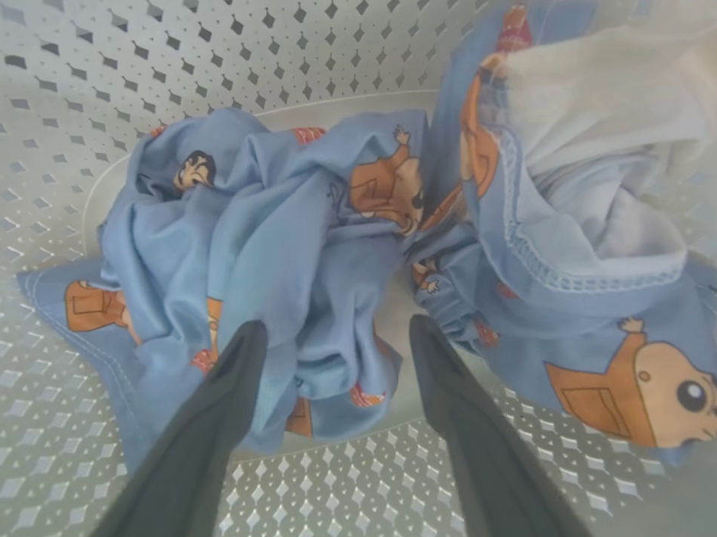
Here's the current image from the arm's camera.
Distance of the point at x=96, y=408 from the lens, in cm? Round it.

About 16 cm from the camera.

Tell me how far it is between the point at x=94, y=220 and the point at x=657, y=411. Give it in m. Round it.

~0.22 m

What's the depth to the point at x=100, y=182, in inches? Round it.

Depth: 6 in.

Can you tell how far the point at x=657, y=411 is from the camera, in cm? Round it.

The depth is 11 cm.

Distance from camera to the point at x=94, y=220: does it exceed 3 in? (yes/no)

Yes.

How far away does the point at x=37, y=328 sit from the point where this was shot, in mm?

The point at x=37, y=328 sits about 142 mm away.

